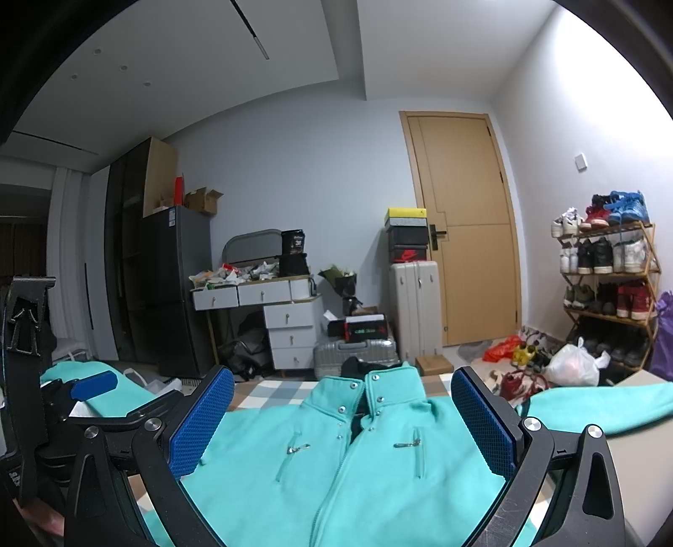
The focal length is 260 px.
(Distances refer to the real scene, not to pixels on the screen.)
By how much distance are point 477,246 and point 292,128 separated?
194.0 cm

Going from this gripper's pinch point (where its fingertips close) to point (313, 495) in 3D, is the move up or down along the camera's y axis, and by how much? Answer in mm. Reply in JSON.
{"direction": "down", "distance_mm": 235}

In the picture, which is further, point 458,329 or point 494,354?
point 458,329

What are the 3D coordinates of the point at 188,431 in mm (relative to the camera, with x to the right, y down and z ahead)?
(-55, 50, 71)

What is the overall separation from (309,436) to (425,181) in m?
2.091

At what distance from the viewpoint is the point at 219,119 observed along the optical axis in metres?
2.035

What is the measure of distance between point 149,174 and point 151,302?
122.1 centimetres

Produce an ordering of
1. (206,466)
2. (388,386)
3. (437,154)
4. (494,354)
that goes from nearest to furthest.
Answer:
(206,466) < (388,386) < (494,354) < (437,154)

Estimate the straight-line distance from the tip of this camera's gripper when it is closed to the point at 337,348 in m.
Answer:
1.292

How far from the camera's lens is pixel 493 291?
6.513 ft

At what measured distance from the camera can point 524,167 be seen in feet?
5.373

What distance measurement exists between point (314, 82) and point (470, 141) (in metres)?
1.539

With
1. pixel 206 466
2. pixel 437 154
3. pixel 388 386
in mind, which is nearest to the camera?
pixel 206 466

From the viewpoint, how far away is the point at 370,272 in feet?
6.728

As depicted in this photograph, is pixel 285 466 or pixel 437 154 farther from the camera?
pixel 437 154

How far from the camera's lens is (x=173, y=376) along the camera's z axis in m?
1.768

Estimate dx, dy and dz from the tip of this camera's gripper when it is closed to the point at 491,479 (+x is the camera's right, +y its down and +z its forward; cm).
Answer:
(19.7, 21.3, 10.6)

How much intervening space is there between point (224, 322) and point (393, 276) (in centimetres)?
144.8

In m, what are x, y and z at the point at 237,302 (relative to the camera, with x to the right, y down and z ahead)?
(-0.710, 0.065, 1.644)

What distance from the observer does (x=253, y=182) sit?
206.6cm

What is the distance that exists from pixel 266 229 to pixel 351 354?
1324mm

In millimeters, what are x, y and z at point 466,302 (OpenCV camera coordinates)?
(1037, 81, 2014)

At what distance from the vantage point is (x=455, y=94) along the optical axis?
175.5 cm

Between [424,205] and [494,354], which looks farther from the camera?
[424,205]

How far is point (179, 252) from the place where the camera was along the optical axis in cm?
165.5

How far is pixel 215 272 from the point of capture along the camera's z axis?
178.7 centimetres

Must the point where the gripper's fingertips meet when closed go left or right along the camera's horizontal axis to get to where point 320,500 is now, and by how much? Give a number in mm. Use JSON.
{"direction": "left", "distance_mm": 31}
